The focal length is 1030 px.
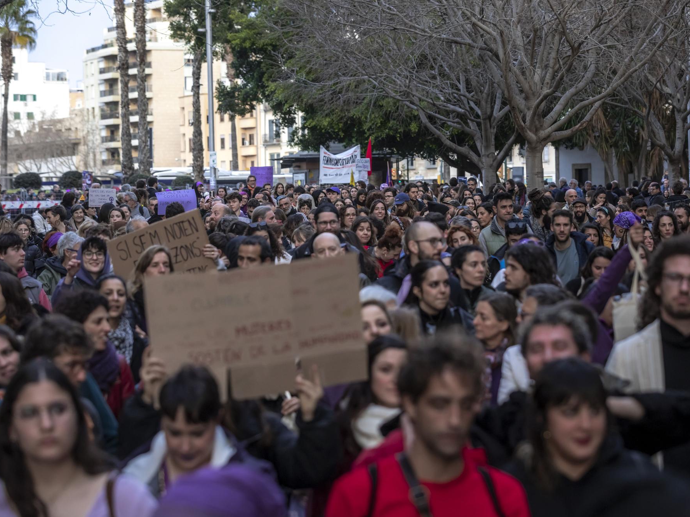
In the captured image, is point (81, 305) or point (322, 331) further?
point (81, 305)

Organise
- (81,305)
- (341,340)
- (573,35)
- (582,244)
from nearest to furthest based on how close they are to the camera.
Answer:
1. (341,340)
2. (81,305)
3. (582,244)
4. (573,35)

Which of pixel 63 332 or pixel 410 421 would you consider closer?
pixel 410 421

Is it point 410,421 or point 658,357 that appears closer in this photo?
point 410,421

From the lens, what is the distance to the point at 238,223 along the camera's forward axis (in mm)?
10228

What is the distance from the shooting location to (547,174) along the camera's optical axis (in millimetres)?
79798

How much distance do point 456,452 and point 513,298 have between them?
2699mm

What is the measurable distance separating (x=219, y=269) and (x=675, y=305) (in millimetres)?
4741

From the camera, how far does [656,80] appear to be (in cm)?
2634

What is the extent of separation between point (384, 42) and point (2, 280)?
55.1ft

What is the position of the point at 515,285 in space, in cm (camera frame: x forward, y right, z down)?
(626, 103, 17)

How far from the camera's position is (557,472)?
3.14 m

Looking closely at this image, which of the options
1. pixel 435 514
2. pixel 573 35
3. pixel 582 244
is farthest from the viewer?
pixel 573 35

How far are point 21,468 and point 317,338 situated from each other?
123 centimetres

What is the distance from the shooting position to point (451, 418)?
120 inches

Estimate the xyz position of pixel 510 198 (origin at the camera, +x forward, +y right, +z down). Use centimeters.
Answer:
(1120, 180, -65)

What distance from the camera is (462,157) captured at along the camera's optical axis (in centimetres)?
4065

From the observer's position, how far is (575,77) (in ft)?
78.1

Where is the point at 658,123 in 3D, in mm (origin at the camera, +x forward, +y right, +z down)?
(31600, 9633, -4161)

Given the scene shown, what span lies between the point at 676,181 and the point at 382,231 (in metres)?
11.2

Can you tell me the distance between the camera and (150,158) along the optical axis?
4248 cm

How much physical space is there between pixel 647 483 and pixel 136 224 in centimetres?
783

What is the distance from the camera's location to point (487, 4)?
1779 cm
